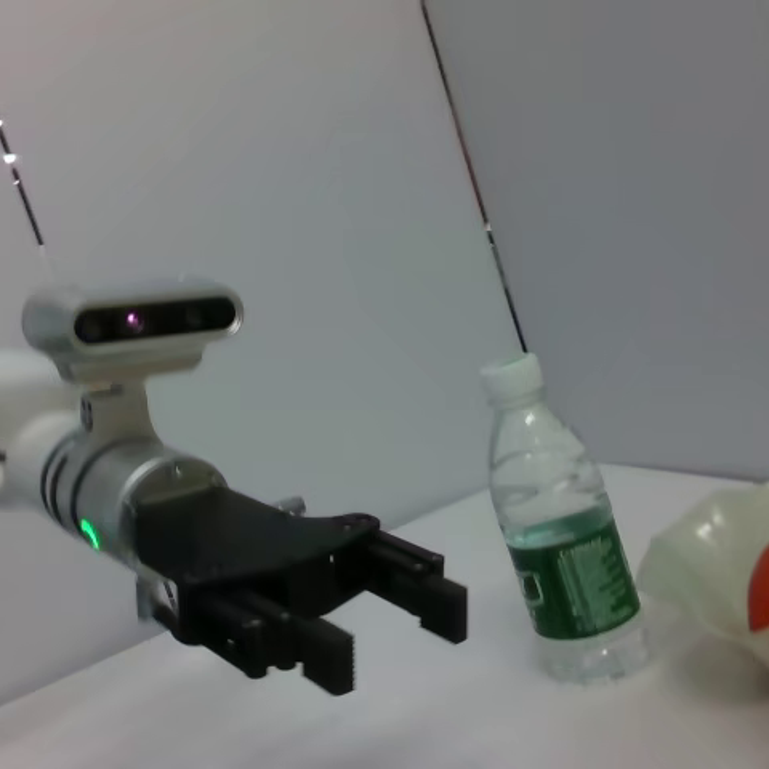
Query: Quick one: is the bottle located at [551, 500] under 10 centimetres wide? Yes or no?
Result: Yes.
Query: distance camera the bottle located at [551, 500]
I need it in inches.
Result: That's 20.0 inches.
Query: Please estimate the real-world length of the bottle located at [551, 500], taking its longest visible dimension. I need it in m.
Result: I'd say 0.179 metres.
